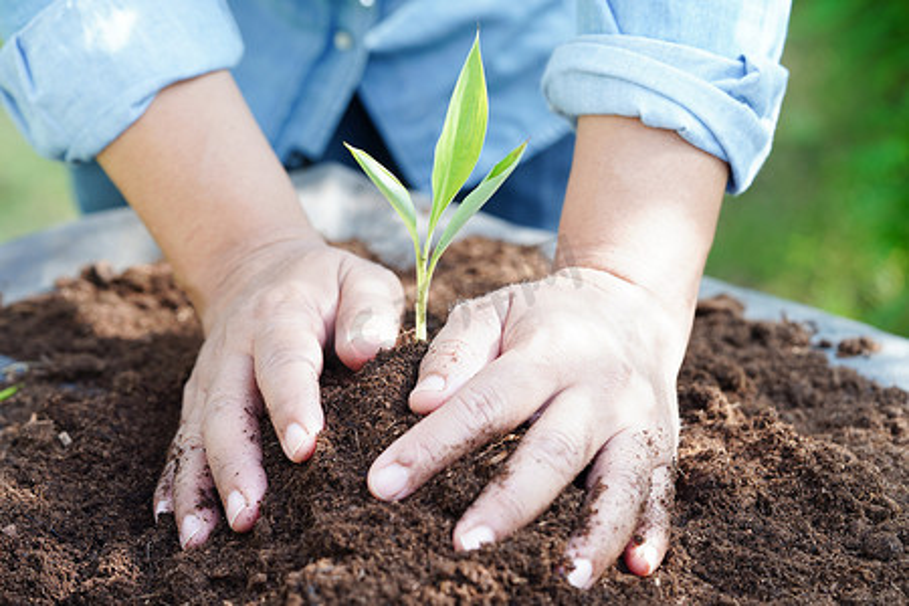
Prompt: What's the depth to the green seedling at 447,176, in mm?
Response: 653 mm

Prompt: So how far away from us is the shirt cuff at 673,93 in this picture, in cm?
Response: 71.4 cm

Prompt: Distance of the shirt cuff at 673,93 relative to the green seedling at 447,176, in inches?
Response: 5.9 in

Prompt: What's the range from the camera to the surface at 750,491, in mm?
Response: 680 mm

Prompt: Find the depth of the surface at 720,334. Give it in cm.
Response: 88.1 cm

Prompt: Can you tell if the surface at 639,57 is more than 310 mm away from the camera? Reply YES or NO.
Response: YES

